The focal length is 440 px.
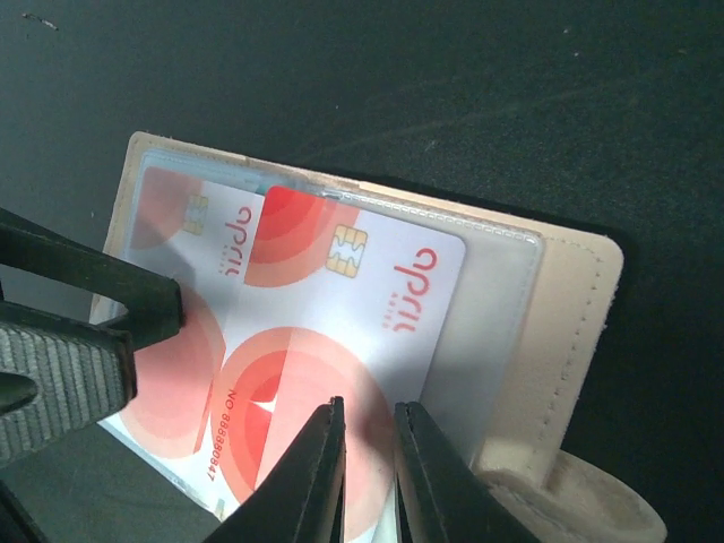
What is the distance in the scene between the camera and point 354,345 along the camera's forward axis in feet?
0.33

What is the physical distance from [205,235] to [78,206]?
0.309 ft

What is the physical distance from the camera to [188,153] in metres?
0.14

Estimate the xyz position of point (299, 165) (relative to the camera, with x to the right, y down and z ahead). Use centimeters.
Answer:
(-1.6, -3.0, 12.2)

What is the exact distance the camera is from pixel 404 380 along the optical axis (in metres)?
0.10

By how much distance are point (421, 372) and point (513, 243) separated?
3.2cm

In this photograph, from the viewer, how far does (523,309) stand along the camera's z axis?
85 millimetres

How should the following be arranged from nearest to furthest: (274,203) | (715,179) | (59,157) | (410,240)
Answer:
(715,179) < (410,240) < (274,203) < (59,157)

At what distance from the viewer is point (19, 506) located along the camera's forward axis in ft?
0.65

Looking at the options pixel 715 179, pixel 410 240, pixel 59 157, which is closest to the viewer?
pixel 715 179

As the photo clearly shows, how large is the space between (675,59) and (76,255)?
14.2cm

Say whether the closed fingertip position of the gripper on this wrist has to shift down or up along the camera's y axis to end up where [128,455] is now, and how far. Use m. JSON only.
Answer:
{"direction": "down", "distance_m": 0.032}

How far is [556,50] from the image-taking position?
0.09 metres

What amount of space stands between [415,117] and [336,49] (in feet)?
0.11

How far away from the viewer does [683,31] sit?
78 millimetres

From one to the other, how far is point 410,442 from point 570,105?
0.07 meters

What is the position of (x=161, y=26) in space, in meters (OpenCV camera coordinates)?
(-0.072, -0.091, 0.161)

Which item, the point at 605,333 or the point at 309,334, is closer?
the point at 605,333

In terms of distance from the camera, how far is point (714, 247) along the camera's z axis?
0.241 feet

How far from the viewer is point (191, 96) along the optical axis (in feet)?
0.49

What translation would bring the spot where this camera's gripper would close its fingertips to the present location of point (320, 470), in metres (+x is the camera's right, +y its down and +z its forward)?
(-0.008, -0.004, -0.029)

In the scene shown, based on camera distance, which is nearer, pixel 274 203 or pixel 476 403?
pixel 476 403

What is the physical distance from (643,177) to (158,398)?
0.452 feet

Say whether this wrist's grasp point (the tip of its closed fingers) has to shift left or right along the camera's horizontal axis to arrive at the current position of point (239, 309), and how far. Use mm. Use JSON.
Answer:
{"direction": "left", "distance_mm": 35}

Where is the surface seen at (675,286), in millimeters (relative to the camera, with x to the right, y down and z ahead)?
(55, 2, 76)

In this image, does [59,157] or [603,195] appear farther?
[59,157]

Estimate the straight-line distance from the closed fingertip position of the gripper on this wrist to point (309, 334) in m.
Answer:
0.03
